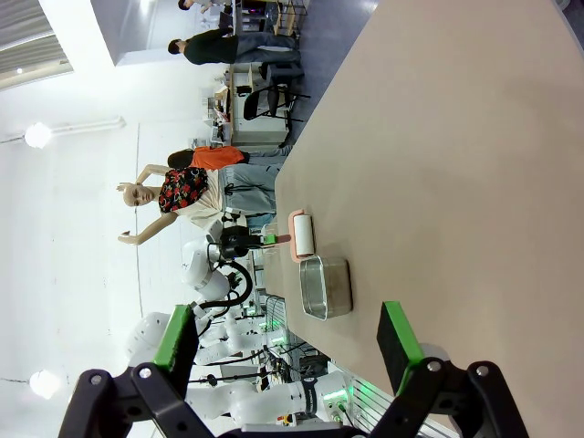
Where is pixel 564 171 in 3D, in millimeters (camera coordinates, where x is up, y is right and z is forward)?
(41, 209, 192)

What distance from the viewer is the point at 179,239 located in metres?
4.658

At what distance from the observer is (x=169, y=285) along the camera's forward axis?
4.551m

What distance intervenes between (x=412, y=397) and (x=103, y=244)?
16.681 feet

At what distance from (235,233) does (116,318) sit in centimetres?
432.4

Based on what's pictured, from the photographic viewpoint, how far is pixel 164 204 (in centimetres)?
199.0

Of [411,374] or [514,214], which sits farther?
[514,214]

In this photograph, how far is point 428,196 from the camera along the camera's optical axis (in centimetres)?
37.7

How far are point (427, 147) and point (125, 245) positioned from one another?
15.836ft

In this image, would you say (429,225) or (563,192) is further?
(429,225)

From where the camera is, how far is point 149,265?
14.771ft

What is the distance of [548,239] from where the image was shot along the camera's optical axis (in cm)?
21.2

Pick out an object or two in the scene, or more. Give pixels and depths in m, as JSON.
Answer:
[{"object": "pan", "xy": [326, 286], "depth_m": 0.593}]

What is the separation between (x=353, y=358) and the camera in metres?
0.617

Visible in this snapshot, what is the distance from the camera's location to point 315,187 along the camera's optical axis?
0.798 metres

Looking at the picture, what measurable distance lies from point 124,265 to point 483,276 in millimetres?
4904

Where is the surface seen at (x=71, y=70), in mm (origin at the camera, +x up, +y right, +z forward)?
(2078, -2997, 3425)

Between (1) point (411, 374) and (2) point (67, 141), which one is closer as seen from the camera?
(1) point (411, 374)
